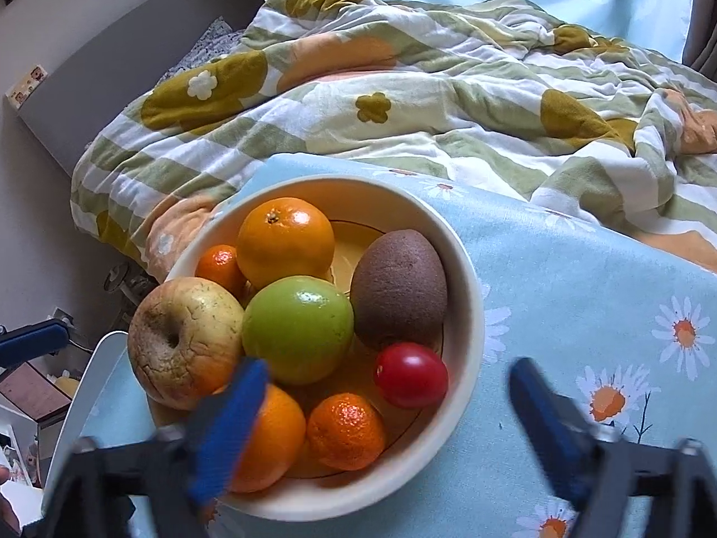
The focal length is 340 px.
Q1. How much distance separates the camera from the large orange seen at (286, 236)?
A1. Around 17.4 centimetres.

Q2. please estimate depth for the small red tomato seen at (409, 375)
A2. The camera is 13.5 centimetres from the small red tomato seen at (409, 375).

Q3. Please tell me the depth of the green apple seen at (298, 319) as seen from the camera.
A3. 14.4 centimetres from the camera.

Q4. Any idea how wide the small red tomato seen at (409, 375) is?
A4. Roughly 3.1 centimetres.

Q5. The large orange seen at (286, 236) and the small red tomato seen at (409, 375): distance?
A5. roughly 9.5 centimetres

